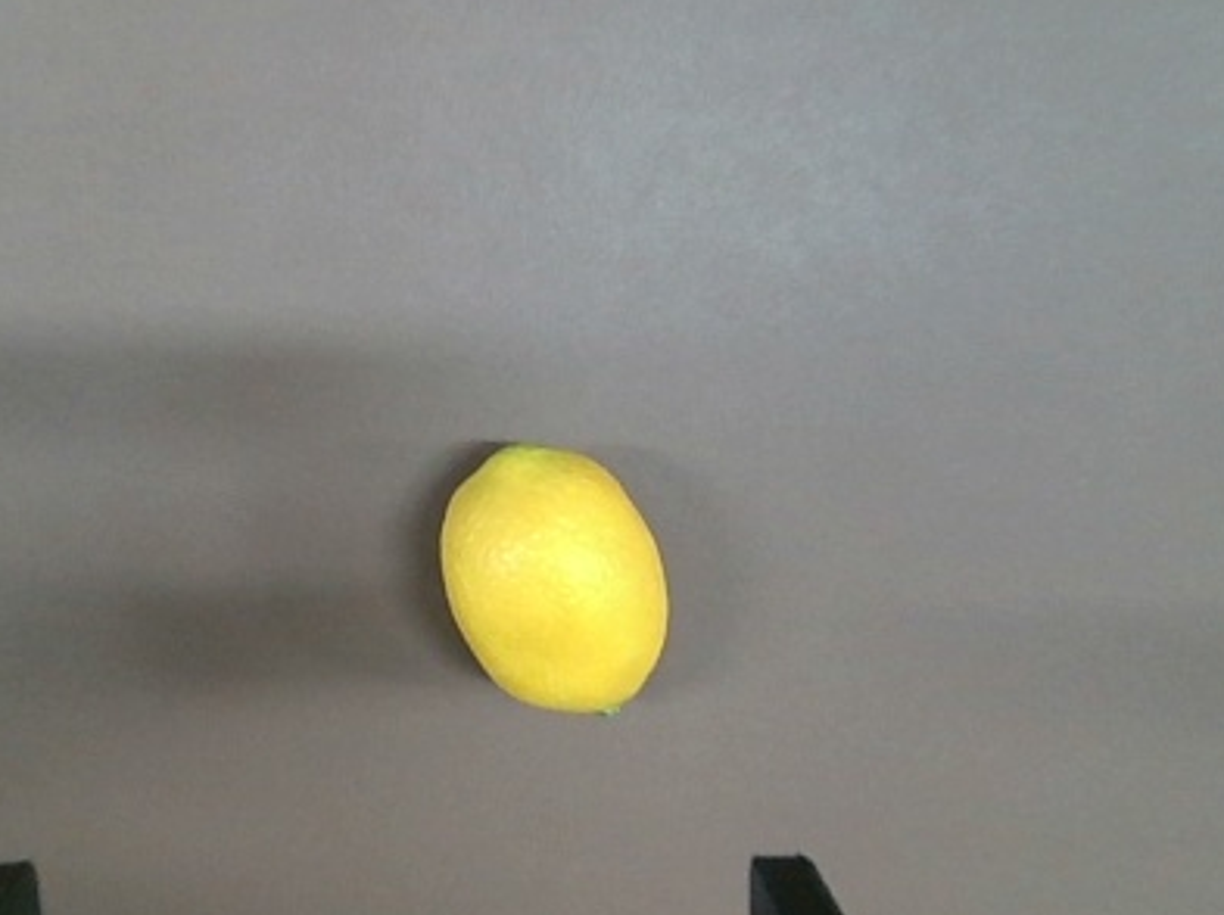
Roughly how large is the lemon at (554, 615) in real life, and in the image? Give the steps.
True span ≈ 7.6 cm
Edges: (554, 449), (554, 711)
Apparent span = 711 - 449 = 262 px
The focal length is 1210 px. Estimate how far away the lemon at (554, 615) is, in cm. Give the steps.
Distance from the camera = focal length * true span / apparent span = 1210 * 7.6 / 262 = 35.1 cm
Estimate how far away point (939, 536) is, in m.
0.386
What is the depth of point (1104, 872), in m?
0.401
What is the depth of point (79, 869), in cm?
40.6
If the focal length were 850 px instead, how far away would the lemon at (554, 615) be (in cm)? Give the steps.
Distance from the camera = focal length * true span / apparent span = 850 * 7.6 / 262 = 24.7 cm
